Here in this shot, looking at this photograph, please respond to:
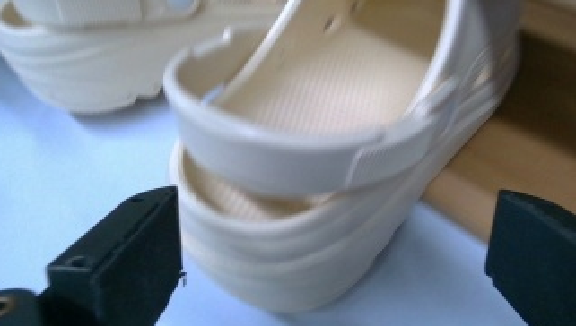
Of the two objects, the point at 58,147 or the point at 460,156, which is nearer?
the point at 460,156

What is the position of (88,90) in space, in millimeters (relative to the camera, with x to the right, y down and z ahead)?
(-123, -45, 245)

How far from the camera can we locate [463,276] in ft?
0.56

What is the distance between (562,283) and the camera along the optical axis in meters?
0.07

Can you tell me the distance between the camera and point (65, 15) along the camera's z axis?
0.716 feet

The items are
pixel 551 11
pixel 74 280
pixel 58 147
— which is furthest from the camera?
pixel 551 11

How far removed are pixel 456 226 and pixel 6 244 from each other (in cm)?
23.0

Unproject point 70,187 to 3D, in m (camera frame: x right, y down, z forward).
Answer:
(-0.123, 0.014, 0.223)

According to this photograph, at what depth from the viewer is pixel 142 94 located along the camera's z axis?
0.26m

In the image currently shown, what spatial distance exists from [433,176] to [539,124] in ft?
0.25

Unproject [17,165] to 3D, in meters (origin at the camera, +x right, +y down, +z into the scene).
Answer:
(-0.163, 0.002, 0.237)

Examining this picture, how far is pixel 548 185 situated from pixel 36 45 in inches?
11.35

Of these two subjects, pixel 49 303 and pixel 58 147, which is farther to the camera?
pixel 58 147

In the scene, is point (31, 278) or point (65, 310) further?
point (31, 278)

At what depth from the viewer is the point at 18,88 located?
285mm

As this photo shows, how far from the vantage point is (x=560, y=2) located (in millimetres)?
287

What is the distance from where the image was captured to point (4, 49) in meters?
0.24

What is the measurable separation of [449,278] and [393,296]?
1.06 inches

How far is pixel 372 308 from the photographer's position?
0.17 metres

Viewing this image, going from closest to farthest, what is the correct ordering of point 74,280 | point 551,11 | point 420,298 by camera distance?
point 74,280
point 420,298
point 551,11

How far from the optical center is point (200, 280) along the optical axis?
0.18 meters

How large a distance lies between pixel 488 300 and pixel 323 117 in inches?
4.78

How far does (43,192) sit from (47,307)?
18.9 cm
